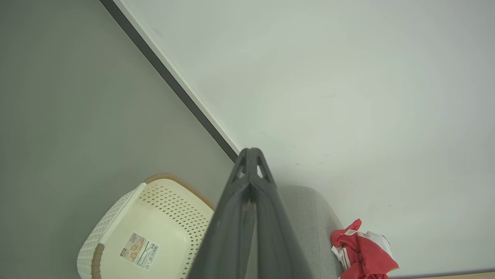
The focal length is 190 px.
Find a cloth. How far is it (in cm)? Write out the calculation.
Position in the image: (361, 250)
Endpoints: (340, 262), (388, 242)
Apparent size = sqrt((388 - 340)^2 + (262 - 242)^2) = 52 px
Actual size: about 14.5 cm
Distance from the camera = focal length * actual size / apparent size = 190 * 14.5 / 52 = 53.0 cm
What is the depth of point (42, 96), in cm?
37.1
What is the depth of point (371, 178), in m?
0.773
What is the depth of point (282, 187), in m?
0.883
